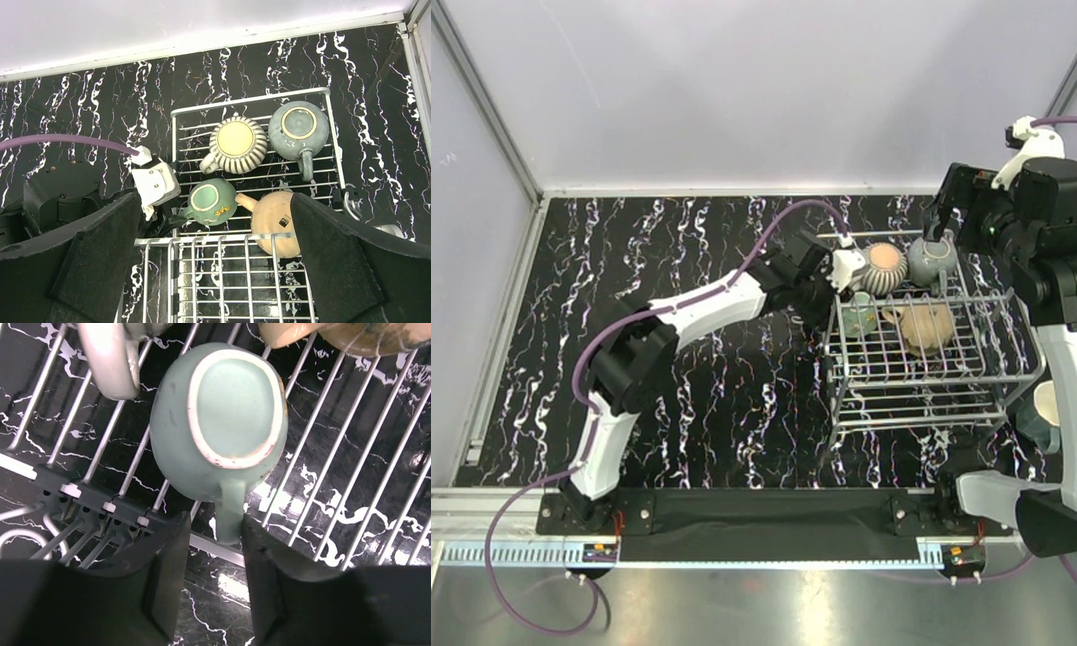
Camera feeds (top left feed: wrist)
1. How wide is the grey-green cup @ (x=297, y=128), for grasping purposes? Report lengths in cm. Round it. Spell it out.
nine centimetres
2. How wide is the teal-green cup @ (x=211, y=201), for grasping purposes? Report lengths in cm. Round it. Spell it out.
eight centimetres
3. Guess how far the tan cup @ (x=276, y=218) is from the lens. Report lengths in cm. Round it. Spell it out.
thirty-eight centimetres
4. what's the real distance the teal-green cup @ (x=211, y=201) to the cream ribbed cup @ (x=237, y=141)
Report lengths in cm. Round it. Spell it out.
eleven centimetres
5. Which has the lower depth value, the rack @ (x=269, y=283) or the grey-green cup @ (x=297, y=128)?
the grey-green cup
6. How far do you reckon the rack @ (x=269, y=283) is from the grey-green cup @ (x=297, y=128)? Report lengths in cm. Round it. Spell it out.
twenty-eight centimetres
